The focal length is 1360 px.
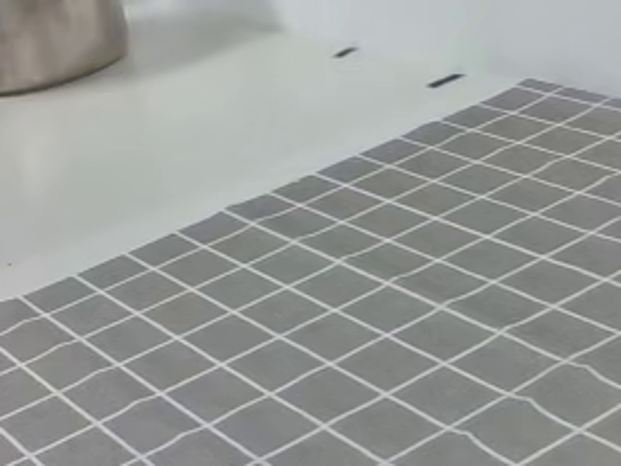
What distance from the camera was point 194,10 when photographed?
1.390 m

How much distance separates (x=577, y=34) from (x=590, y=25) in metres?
0.015

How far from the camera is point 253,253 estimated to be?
0.835 metres

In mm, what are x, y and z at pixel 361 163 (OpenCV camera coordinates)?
(35, -48, 950)

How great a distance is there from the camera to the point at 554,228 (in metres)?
0.809

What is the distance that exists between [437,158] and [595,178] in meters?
0.117

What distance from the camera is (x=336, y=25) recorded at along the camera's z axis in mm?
1223

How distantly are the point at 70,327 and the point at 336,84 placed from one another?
0.422 meters

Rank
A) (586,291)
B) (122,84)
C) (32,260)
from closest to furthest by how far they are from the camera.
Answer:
1. (586,291)
2. (32,260)
3. (122,84)

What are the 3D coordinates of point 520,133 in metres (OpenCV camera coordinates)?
(0.145, -0.068, 0.959)

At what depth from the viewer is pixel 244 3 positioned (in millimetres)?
1321

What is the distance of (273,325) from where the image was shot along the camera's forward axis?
742mm

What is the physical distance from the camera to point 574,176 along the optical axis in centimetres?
87.7

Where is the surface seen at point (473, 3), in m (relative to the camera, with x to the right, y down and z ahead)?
(0.126, -0.176, 1.078)

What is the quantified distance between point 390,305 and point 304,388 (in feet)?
0.306

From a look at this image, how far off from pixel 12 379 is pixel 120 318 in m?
0.078

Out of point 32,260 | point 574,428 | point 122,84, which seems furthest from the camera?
point 122,84

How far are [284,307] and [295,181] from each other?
0.191m

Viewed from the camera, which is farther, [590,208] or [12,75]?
[12,75]

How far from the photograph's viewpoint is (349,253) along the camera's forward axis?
0.817 metres

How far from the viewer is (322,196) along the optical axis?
90.3 centimetres

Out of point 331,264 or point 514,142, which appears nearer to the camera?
point 331,264

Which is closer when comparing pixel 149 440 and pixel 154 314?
pixel 149 440
